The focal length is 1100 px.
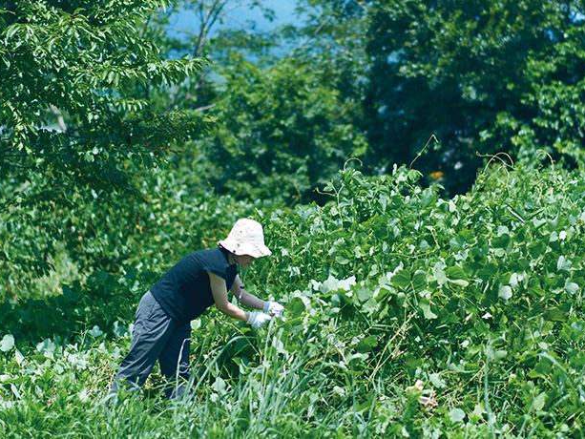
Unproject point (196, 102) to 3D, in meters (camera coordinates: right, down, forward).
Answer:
(-3.66, -4.44, 41.81)

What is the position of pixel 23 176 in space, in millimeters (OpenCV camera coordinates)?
(-2566, -414, 10491)

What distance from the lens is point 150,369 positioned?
688 centimetres

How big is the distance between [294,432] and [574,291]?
198 cm

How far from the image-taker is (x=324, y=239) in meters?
8.73

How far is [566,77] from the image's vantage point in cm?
2636

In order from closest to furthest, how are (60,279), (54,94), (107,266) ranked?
(54,94), (107,266), (60,279)

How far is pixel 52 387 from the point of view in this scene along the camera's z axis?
652 centimetres

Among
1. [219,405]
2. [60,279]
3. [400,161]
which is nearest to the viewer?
[219,405]

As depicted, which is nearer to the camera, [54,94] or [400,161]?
[54,94]

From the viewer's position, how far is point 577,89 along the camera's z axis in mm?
24643

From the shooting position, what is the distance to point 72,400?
6.27 metres

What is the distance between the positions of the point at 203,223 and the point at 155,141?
23.5 ft

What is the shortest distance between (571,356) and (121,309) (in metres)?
4.33

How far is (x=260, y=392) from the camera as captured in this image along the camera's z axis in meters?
5.61

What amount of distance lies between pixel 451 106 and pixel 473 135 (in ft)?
3.53

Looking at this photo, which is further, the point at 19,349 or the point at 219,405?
the point at 19,349

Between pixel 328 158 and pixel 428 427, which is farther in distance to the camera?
pixel 328 158

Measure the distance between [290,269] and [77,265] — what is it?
8.87 m

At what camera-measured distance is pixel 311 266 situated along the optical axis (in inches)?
337

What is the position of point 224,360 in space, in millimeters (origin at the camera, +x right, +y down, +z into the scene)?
(-422, 876, 6847)

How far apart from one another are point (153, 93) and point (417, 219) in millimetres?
27773

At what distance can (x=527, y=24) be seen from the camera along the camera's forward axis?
26.1 metres
